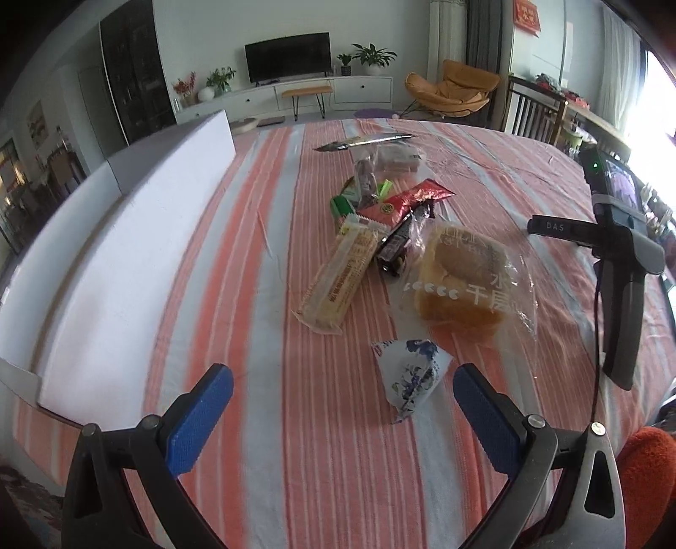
The 3D distance between the spot at pixel 475,395 and the spot at pixel 224,243 comes to 26.8 centimeters.
The 3D distance between the spot at pixel 457,91 and the spot at pixel 226,166 comes to 214.5 centimeters.
The 3D distance between the spot at pixel 532,160 and the spot at pixel 343,271 comes to 55.5 centimeters.
Depth-wise, the spot at pixel 343,271 exceeds the spot at pixel 357,456 by 5.9 centimeters.
From where the picture was taken, the spot at pixel 475,395 is about 8.5 centimeters away.
The spot at pixel 224,243 has a depth from the camera of 26.1 centimeters.
Ranking the spot at pixel 457,91 and the spot at pixel 532,160 by depth, the farther comes out as the spot at pixel 457,91.
The distance from the camera to the spot at pixel 226,166 is 37.1 centimeters.
